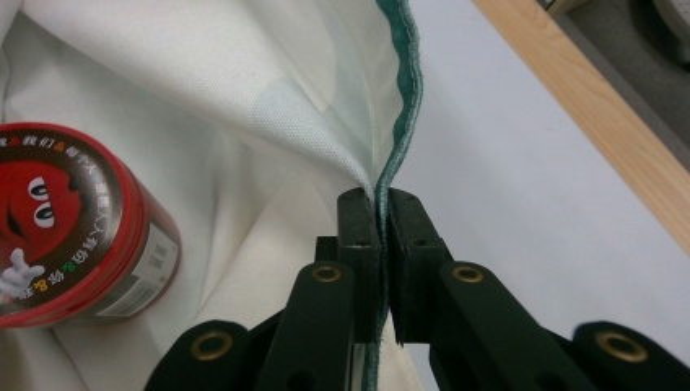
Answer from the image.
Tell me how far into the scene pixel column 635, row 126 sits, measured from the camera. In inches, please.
It's about 12.1 in away.
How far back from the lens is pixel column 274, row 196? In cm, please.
Depth: 20.3 cm.
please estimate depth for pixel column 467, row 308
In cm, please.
About 6.2 cm from the camera.
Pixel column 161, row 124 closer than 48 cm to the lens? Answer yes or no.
yes
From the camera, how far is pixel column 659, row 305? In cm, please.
Roughly 22.9 cm.
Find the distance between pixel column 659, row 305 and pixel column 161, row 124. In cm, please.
The distance is about 32.9 cm.
